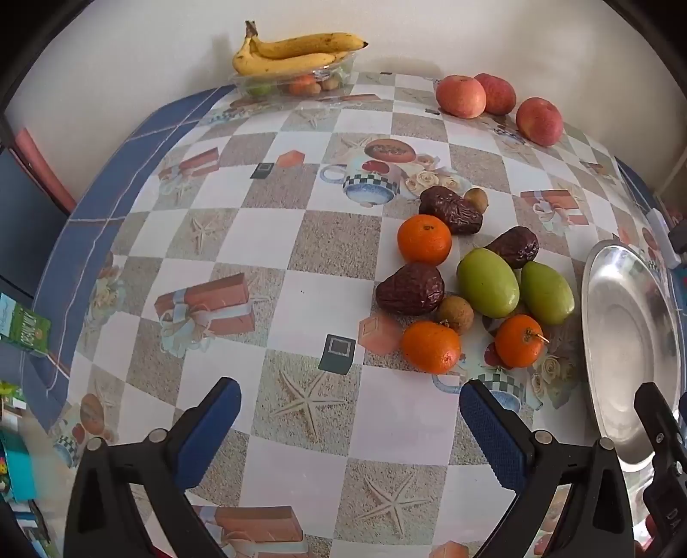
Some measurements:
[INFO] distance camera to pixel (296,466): 14.3cm
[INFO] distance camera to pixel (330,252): 20.0cm
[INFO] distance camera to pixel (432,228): 16.7cm
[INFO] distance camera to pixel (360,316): 17.9cm
